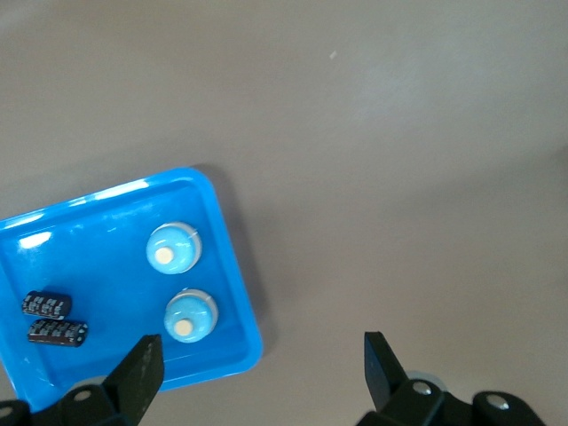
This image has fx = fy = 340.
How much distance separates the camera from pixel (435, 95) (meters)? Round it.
Pixel (435, 95) sits about 0.40 meters away.
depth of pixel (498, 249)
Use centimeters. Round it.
42 centimeters from the camera.
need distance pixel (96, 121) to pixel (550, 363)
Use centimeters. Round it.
approx 65 centimeters
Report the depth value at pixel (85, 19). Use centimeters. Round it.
40 centimeters or so.
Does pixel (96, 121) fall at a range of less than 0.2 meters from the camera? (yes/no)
No
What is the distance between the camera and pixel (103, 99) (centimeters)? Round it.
41 centimeters or so.
